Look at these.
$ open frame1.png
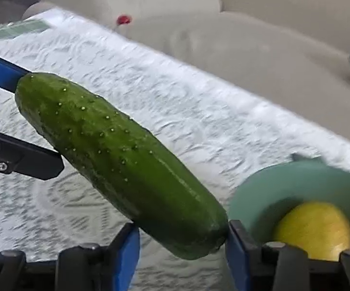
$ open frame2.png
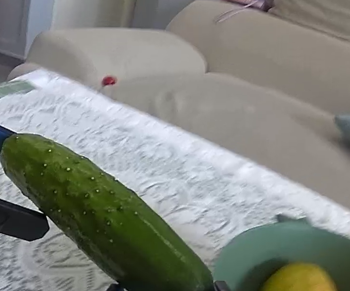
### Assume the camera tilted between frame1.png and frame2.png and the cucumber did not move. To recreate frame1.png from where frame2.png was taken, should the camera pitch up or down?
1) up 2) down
2

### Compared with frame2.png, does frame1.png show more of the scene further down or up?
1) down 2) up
1

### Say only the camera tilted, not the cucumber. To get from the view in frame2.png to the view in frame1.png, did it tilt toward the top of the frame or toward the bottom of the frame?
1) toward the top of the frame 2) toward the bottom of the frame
2

